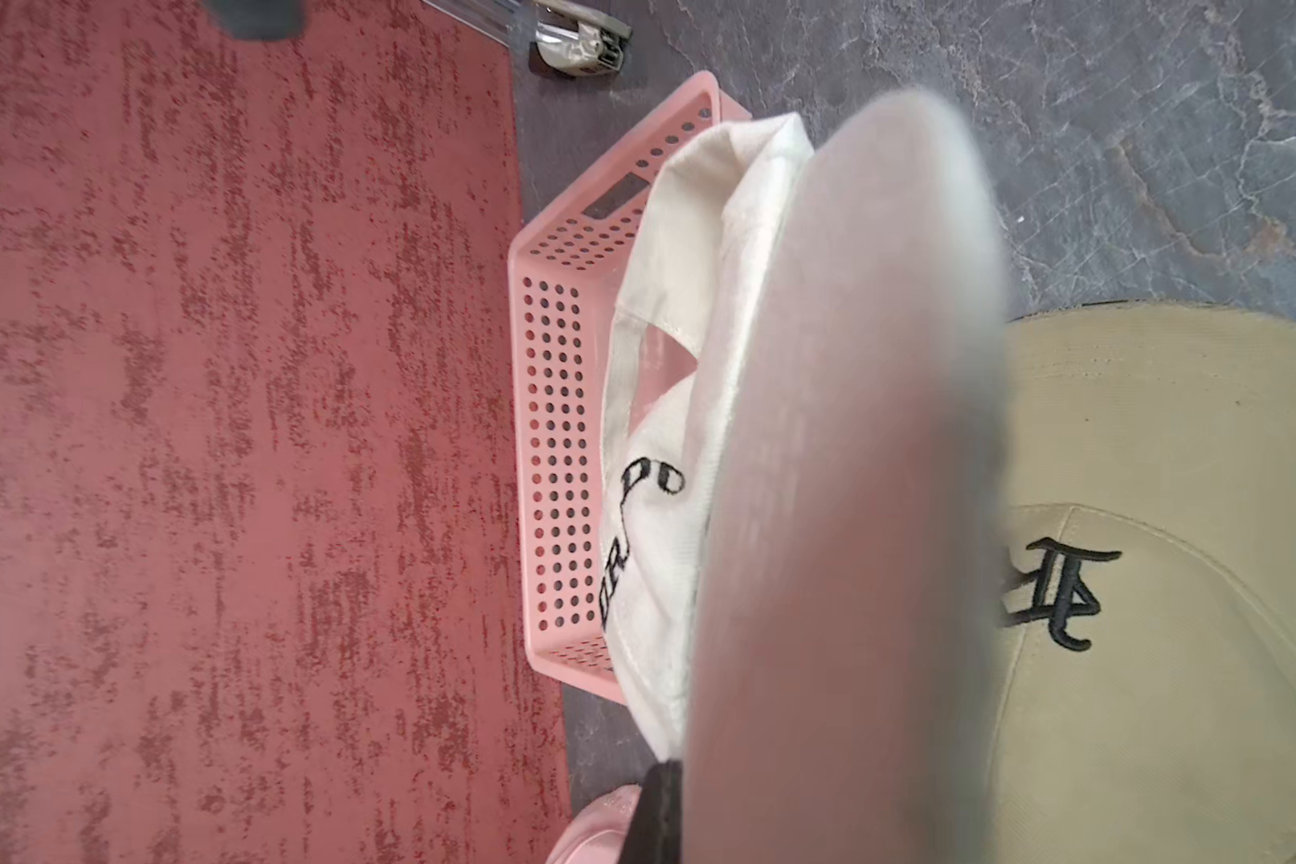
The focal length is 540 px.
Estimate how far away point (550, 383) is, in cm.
48.4
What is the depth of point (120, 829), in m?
0.376
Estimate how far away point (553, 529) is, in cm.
48.1
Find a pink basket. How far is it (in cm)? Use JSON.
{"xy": [571, 246], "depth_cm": 45.9}
